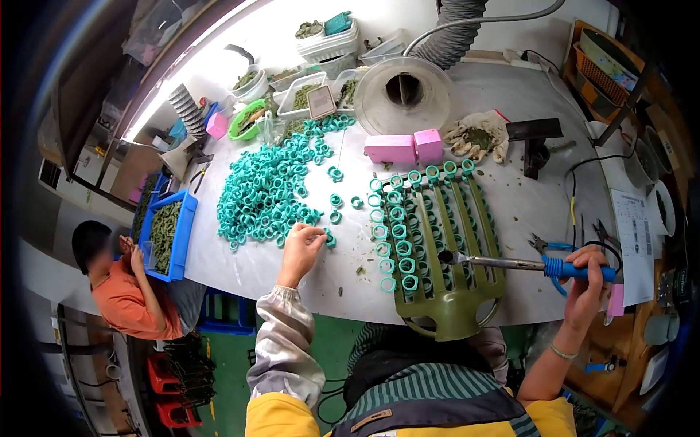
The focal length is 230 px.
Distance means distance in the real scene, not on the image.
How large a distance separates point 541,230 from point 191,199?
3.720 feet

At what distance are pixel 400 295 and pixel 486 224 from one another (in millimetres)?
205

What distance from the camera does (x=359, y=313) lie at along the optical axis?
0.424m

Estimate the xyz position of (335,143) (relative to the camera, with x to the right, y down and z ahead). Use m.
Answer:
(-0.071, -0.244, 0.601)

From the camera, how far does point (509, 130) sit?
39.0 centimetres

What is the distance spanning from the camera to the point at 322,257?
50.1cm

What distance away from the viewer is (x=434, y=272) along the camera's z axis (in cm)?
37.4

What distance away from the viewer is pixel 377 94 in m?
0.468

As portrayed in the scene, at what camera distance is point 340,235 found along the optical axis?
505mm

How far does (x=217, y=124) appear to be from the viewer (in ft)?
2.618

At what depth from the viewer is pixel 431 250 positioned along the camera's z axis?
15.17 inches

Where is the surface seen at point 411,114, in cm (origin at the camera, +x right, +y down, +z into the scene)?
(13.2, -30.2, 52.4)

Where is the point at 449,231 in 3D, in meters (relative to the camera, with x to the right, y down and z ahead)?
(0.164, 0.004, 0.391)

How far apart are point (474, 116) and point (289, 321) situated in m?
0.631

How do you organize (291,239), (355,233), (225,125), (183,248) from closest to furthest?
(291,239)
(355,233)
(183,248)
(225,125)

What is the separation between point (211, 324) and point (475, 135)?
1.573 m

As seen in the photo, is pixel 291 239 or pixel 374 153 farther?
pixel 374 153

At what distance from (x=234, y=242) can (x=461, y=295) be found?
2.002 ft

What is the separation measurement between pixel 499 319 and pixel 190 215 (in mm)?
1033

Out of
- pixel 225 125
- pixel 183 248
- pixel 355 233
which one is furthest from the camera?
pixel 225 125

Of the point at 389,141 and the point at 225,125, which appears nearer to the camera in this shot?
the point at 389,141

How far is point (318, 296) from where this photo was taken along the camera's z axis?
1.558 ft
